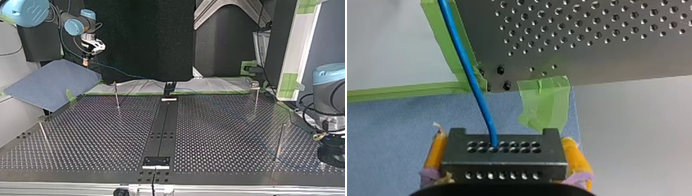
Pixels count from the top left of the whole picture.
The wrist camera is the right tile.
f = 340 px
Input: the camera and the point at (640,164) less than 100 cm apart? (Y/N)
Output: Y
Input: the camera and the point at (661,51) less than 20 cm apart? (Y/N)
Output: N
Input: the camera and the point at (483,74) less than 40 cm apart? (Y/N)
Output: N
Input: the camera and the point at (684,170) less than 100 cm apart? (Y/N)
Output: Y
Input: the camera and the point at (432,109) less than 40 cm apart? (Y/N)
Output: N
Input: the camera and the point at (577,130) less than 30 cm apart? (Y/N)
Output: N
